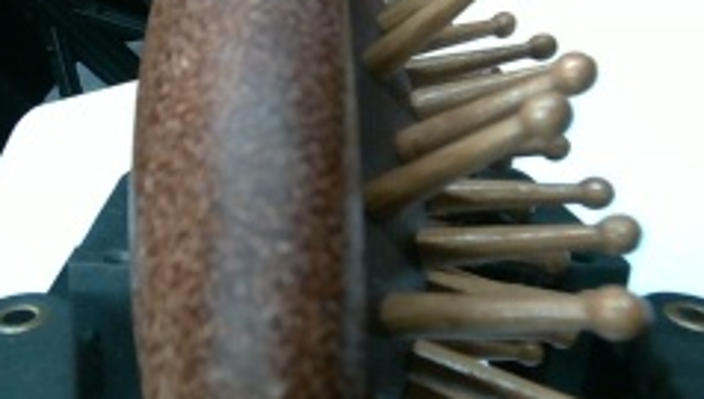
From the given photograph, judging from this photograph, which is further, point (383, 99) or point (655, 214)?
point (655, 214)

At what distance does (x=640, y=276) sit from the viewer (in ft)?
0.773

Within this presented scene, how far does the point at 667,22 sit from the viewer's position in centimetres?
30.8

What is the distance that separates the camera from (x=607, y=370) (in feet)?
0.268

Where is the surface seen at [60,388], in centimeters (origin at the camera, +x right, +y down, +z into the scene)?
(-2.9, 1.9, 6.1)

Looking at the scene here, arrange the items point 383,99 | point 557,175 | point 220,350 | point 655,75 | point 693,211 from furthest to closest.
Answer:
point 655,75, point 557,175, point 693,211, point 383,99, point 220,350

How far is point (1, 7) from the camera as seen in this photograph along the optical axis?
1.329 metres

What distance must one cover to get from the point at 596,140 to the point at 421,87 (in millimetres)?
200

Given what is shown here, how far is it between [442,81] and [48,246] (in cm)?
37.2

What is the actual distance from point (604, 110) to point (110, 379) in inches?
9.49

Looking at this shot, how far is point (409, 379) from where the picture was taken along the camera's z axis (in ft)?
0.253

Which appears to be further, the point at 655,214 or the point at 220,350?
the point at 655,214

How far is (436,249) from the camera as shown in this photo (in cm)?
7.9

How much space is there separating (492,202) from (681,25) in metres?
0.265

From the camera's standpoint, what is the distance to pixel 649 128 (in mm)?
260

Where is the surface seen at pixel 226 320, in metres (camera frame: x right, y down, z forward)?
(-0.011, 0.010, 0.054)

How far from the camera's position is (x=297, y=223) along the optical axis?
55mm
